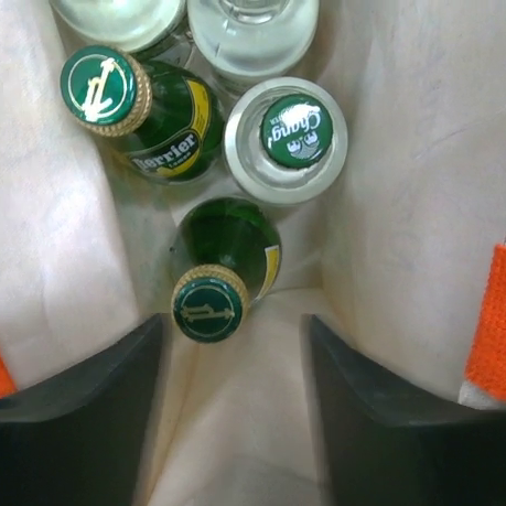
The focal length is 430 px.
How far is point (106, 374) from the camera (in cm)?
9.3
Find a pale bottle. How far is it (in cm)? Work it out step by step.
Pixel: (254, 41)
Endpoints: (197, 47), (308, 47)
Span in the image = 308 − 197 = 111 px
True span ≈ 5.5 cm
Distance = focal length × true span ÷ span in the image = 430 × 5.5 ÷ 111 = 21.3 cm
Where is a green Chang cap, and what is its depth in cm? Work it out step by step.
Pixel: (298, 126)
Endpoints: (270, 157), (322, 105)
Span in the image = √((322 − 270)² + (157 − 105)²) = 74 px
True span ≈ 2.7 cm
Distance = focal length × true span ÷ span in the image = 430 × 2.7 ÷ 74 = 15.7 cm
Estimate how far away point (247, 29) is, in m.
0.191
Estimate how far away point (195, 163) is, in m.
0.232
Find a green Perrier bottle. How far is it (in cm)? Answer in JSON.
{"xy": [148, 131], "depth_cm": 18.1}
